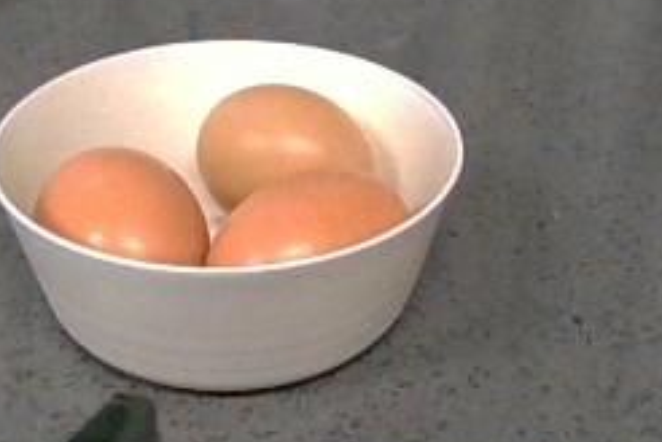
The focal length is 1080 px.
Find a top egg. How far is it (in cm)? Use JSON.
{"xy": [267, 133], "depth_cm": 28.7}
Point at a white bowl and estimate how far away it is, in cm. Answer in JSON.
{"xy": [189, 327], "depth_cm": 23.3}
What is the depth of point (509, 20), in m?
0.469
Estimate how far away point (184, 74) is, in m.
0.315
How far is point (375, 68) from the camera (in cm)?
30.6
